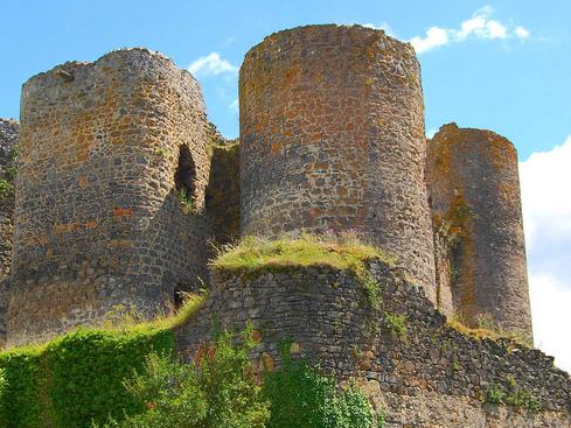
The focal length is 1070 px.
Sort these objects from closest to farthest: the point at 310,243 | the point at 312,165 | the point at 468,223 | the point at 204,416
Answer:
1. the point at 204,416
2. the point at 310,243
3. the point at 312,165
4. the point at 468,223

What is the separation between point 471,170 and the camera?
31.2 m

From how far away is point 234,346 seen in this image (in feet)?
50.2

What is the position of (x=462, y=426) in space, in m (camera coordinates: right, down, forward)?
(2.84, 3.40, 17.20)

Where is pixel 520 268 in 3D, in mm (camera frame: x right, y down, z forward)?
(6751, 1579, 30956)

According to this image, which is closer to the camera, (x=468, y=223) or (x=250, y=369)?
(x=250, y=369)

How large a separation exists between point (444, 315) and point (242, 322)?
3.92m

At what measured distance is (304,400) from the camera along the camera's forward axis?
14732mm

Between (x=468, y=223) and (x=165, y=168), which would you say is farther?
(x=468, y=223)

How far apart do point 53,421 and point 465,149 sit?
57.7ft

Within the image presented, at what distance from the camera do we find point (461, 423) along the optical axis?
17.2m

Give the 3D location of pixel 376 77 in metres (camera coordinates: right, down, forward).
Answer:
(1.87, -2.80, 21.96)

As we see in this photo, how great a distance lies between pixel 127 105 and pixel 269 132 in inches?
127

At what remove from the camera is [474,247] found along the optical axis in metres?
30.3

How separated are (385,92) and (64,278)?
301 inches

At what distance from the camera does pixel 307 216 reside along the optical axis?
20851 millimetres

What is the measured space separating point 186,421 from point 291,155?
838cm

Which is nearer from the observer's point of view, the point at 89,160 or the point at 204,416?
the point at 204,416

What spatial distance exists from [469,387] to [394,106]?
6667 mm

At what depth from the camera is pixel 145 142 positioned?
74.3ft

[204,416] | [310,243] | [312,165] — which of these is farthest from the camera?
[312,165]

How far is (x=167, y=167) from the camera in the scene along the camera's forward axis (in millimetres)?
23009

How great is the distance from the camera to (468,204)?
101 feet
